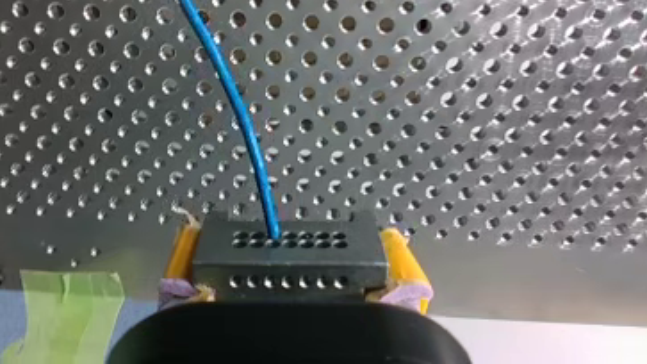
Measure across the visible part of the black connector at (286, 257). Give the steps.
True span: about 3.9 cm
Edges: (193, 257), (384, 257)
Span in the image = 384 - 193 = 191 px
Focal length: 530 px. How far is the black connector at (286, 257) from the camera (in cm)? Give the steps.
Depth = focal length * true span / span in the image = 530 * 3.9 / 191 = 10.8 cm
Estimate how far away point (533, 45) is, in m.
0.289
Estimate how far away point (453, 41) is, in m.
0.290
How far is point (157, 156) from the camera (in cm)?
32.9
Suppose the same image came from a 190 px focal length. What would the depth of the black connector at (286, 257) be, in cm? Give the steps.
Depth = focal length * true span / span in the image = 190 * 3.9 / 191 = 3.9 cm
